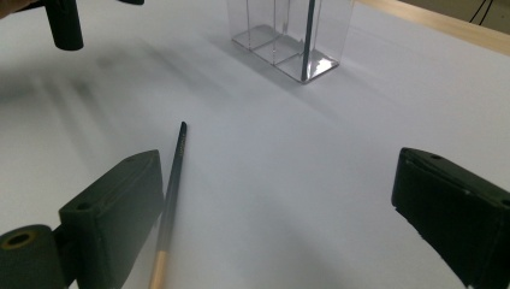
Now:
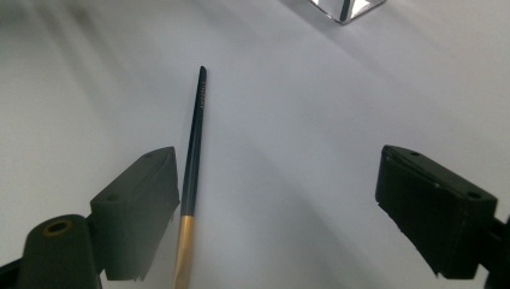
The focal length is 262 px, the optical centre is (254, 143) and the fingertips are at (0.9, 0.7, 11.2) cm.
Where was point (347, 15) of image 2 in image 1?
[306, 76]
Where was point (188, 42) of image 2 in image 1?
[171, 103]
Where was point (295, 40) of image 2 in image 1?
[264, 97]
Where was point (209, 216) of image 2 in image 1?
[186, 251]
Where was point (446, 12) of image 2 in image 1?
[389, 72]
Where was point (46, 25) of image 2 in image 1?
[50, 97]
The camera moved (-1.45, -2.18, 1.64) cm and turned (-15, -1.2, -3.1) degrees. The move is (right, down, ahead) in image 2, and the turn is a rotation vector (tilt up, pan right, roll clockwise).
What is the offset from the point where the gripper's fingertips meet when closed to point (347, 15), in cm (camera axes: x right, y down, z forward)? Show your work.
Same point in image 1: (306, 76)
Lens distortion: small
Without the rotation = (306, 76) rotated by (15, 1.2, 3.1) degrees = (324, -1)
Disparity in x = 324 − 347 = -23 px
Pixels from centre = 324 − 254 = 70 px
Depth = (focal length × move right − pixels from centre × move ahead) / disparity = (262 × (-1.45) − 70 × 1.64) / (-23) = (-379.9 − 114.8) / (-23) = -494.7 / (-23) = 21.5 cm
Right of the camera ≈ 7.6 cm
Down from the camera ≈ -10.7 cm
Offset = (right, down, depth) − fingertips = (7.6, -10.7, 21.5) − (0.9, 0.7, 11.2) = (6.7, -11.4, 10.3) cm
Would closing now pinch that exact spot? no
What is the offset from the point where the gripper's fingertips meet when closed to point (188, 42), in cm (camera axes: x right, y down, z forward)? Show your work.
Same point in image 1: (171, 103)
Lens distortion: small
Without the rotation = (171, 103) rotated by (15, 1.2, 3.1) degrees = (175, 24)
Disparity in y = 24 − 42 = -18 px
Pixels from centre = 24 − 143 = -119 px
Depth = (focal length × move down − pixels from centre × move ahead) / disparity = (262 × (-2.18) − (-119) × 1.64) / (-18) = (-571.16 − (-195.16)) / (-18) = -376 / (-18) = 20.9 cm
Right of the camera = (x − centre x) × depth / focal length = (188 − 254) × 20.9 / 262 = -5.3 cm
Down from the camera = (y − centre y) × depth / focal length = (42 − 143) × 20.9 / 262 = -8.1 cm
Offset = (right, down, depth) − fingertips = (-5.3, -8.1, 20.9) − (0.9, 0.7, 11.2) = (-6.2, -8.8, 9.7) cm
Would closing now pinch that exact spot? no
